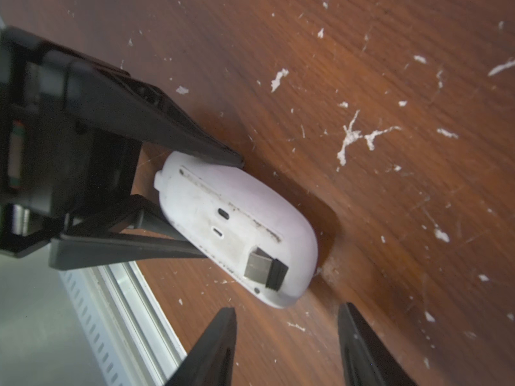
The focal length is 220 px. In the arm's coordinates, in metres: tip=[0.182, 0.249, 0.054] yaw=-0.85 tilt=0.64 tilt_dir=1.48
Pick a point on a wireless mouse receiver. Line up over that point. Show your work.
Wireless mouse receiver: pixel (264, 267)
Where the gripper would land: (295, 299)
Error right in the image ≈ -0.012 m
Error up in the image ≈ 0.016 m
Image right, in the arm's axes = (cos(yaw), sin(yaw)) = (cos(-0.85), sin(-0.85)) = (0.660, -0.751)
Image up, in the arm's axes = (-sin(yaw), cos(yaw)) = (0.751, 0.660)
Move = error right * image right + error up * image up = -0.012 * (0.660, -0.751) + 0.016 * (0.751, 0.660) = (0.004, 0.020) m
Target = tip + move = (0.182, 0.249) + (0.004, 0.020) = (0.186, 0.269) m
Length of the move = sqrt(0.004^2 + 0.020^2) = 0.02040 m
Lined up before the move (within 0.02 m)? 0.02040 >= 0.02, so no
